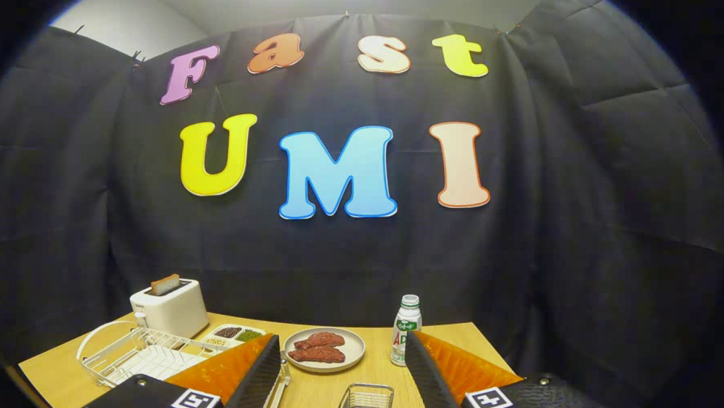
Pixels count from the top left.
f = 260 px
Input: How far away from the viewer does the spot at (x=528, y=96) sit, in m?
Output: 0.737 m
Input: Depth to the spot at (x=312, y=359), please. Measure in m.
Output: 0.493 m
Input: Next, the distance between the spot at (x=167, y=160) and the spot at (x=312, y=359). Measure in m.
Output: 0.909 m
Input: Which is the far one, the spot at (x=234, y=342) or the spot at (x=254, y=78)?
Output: the spot at (x=254, y=78)
